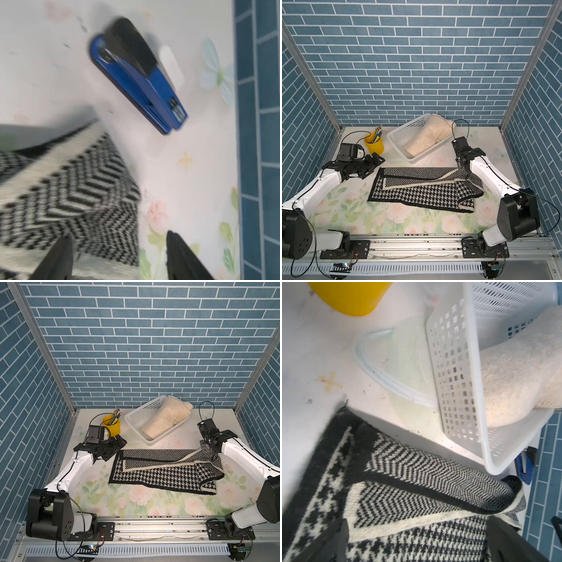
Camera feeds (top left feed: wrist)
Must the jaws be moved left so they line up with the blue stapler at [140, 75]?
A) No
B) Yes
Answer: A
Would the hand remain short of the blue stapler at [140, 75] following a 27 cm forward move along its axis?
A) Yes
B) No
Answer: B
